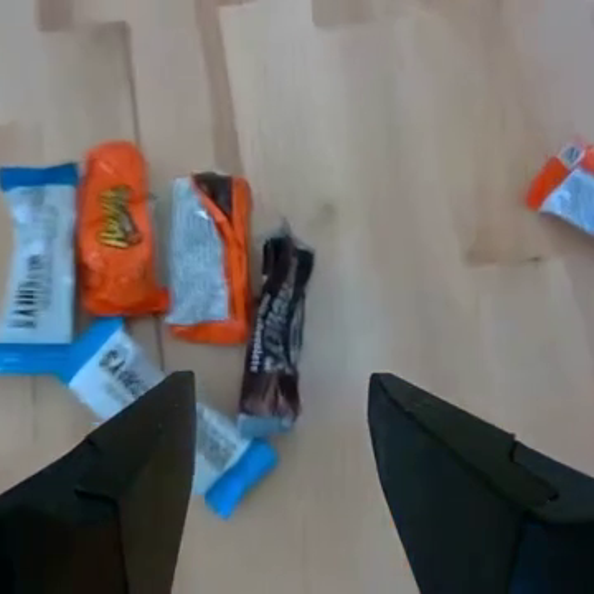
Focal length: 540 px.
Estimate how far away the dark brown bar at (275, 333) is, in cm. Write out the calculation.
Actual span ≈ 8.2 cm
Endpoints: (266, 430), (287, 225)
Span in the image = √((287 - 266)² + (430 - 225)²) = 206 px
Depth = focal length · actual span / span in the image = 540 · 8.2 / 206 = 21.5 cm
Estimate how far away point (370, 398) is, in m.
0.107
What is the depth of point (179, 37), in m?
0.252
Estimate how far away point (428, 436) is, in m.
0.079
